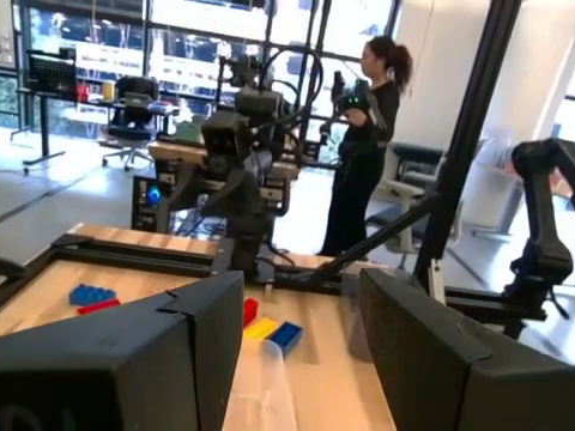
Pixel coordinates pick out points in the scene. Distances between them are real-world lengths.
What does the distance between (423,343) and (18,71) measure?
4.93m

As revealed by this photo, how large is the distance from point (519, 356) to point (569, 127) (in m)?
5.08

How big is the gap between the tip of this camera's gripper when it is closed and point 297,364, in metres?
0.51

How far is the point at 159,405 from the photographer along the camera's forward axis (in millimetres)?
46

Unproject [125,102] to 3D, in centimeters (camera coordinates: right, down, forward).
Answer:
(-156.0, -108.5, 363.8)

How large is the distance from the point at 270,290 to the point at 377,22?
4.14 meters

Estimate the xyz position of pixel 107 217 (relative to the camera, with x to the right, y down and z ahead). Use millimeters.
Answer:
(-1448, 15, 3028)

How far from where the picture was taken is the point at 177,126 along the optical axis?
227.3 cm

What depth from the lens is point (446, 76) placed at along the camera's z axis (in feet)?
13.55

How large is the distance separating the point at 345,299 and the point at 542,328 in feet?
8.85

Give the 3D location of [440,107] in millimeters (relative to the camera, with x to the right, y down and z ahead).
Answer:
(1610, -1147, 4198)

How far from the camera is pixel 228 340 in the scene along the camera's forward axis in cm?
8.2

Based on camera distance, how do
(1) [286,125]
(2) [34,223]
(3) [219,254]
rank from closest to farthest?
1. (1) [286,125]
2. (3) [219,254]
3. (2) [34,223]

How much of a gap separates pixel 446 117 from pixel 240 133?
4.25 m

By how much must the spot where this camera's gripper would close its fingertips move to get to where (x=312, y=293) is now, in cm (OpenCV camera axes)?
(4.4, 13.9, 67.8)

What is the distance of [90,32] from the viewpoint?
3846mm

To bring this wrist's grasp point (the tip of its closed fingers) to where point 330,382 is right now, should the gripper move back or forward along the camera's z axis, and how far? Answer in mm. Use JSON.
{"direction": "forward", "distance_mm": 444}

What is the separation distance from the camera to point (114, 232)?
0.88 m

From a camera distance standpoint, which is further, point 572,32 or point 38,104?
point 38,104

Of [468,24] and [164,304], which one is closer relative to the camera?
[164,304]

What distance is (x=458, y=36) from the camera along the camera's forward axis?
4.05 metres

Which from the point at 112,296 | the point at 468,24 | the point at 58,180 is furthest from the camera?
the point at 468,24

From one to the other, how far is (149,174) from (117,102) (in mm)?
1424

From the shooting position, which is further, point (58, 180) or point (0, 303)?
point (58, 180)

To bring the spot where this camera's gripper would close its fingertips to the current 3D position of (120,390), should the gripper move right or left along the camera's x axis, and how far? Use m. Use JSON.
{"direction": "left", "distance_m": 0.020}

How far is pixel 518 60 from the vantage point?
3794 millimetres

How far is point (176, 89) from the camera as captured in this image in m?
4.08
